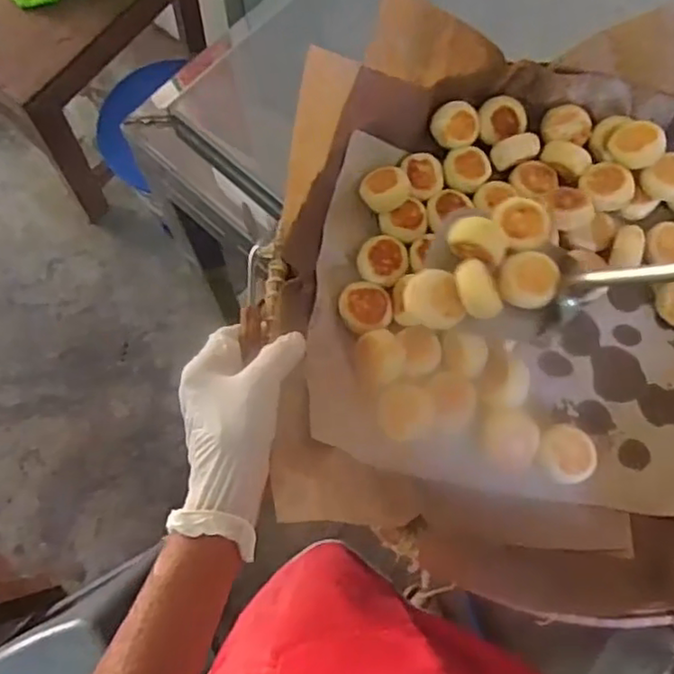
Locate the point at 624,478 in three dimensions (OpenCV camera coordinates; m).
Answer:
(0.210, 0.101, 0.481)

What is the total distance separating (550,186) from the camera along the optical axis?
1.737 feet

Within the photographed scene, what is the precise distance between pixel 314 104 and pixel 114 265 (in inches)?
37.97

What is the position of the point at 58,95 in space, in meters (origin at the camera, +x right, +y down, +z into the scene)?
(-0.477, -0.414, 1.047)

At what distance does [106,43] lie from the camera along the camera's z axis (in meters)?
1.086

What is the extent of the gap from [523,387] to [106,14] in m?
0.986

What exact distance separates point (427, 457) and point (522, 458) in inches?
2.71

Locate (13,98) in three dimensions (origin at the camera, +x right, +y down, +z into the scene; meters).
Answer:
(-0.515, -0.381, 0.976)

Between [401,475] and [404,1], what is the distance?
0.360 meters

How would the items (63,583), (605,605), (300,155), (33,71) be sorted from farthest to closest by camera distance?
(63,583) → (33,71) → (300,155) → (605,605)

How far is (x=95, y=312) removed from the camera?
131.7cm

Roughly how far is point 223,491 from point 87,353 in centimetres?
102.5

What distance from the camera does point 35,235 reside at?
133.9 centimetres

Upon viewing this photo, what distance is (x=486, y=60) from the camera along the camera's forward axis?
0.503 metres

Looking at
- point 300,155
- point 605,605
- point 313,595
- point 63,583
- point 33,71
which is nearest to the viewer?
point 605,605

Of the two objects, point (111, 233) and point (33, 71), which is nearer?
point (33, 71)

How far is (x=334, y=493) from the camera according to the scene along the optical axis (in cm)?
42.3

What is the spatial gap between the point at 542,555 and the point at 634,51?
0.399 m

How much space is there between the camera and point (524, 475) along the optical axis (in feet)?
1.558

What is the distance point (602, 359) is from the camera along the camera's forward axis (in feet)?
1.677

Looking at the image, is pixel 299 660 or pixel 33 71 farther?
pixel 33 71

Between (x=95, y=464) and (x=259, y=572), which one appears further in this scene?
(x=95, y=464)

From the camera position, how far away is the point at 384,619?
2.012 feet
